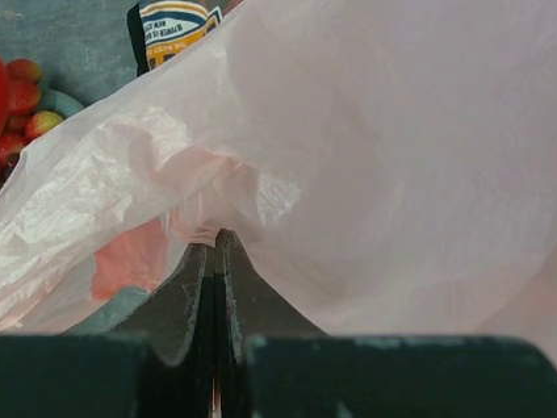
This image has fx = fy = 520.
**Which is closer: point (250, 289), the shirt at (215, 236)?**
Can't see any shirt

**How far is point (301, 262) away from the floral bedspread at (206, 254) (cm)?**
Floral bedspread not visible

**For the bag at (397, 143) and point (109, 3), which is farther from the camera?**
Point (109, 3)

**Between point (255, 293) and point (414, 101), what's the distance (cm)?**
About 12.7 cm

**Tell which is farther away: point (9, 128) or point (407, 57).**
Point (9, 128)

